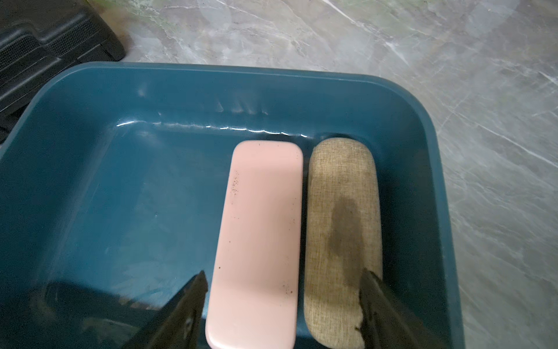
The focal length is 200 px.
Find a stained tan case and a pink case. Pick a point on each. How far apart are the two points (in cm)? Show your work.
Stained tan case: pixel (343, 228), depth ≈ 15.7 cm
Pink case: pixel (254, 284), depth ≈ 15.4 cm
Difference in the image plane ≈ 8.2 cm
Depth difference = 15.7 - 15.4 = 0.3 cm
Distance = sqrt(difference in the image plane^2 + depth difference^2) = sqrt(8.2^2 + 0.3^2) = 8.2 cm
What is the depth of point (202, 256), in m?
0.192
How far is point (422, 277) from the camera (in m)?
0.131
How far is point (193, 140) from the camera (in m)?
0.230
